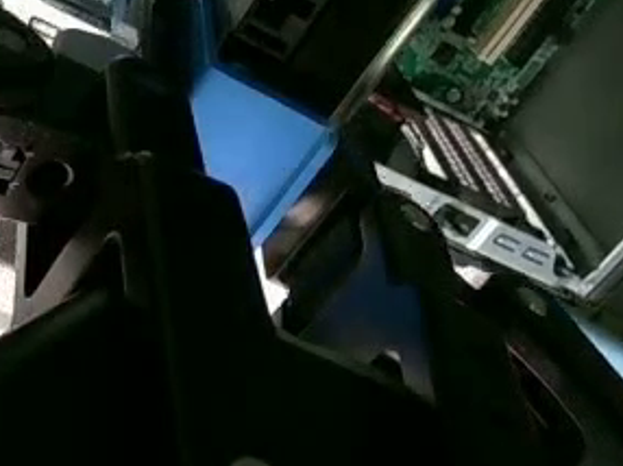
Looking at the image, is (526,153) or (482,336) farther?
(526,153)

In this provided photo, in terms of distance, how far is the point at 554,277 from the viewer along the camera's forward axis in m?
0.38

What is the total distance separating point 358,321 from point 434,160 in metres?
0.31

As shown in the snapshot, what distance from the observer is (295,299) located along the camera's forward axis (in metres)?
0.13

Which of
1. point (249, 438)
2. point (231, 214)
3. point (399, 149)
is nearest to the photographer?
point (249, 438)

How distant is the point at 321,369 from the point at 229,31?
7.0cm

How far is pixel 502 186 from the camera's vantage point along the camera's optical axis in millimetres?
454

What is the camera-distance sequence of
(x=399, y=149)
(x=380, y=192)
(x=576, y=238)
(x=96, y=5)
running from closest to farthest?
(x=380, y=192), (x=96, y=5), (x=399, y=149), (x=576, y=238)

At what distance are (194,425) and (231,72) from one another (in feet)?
0.25

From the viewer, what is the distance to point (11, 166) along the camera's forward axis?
104mm

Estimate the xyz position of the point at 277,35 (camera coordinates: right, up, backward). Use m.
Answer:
(-0.005, 0.032, -0.138)

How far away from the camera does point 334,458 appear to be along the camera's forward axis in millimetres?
78

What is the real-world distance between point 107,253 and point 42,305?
1.5 centimetres

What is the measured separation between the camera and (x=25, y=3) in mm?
269

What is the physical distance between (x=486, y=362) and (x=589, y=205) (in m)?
0.34

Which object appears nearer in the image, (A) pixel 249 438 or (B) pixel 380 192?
(A) pixel 249 438

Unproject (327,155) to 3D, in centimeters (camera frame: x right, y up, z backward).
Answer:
(0.2, 1.3, -14.1)

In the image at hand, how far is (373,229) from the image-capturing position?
0.413 ft

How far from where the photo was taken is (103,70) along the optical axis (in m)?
0.12

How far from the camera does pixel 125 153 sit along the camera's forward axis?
0.324 feet

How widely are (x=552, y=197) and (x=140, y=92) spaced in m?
0.36

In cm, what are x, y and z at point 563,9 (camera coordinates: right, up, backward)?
(13.5, 12.1, -48.0)

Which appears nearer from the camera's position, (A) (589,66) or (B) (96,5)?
(B) (96,5)
